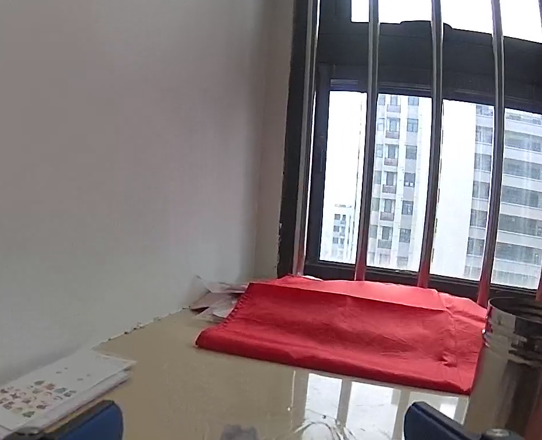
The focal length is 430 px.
Of pixel (271, 386) and pixel (419, 439), nearest the camera position is pixel (419, 439).
Of pixel (308, 152) and pixel (284, 419), nearest the camera position is pixel (284, 419).
Of pixel (398, 130) and pixel (143, 404), nearest the camera position is pixel (143, 404).
Measured from the camera, pixel (474, 415) is 180mm away.
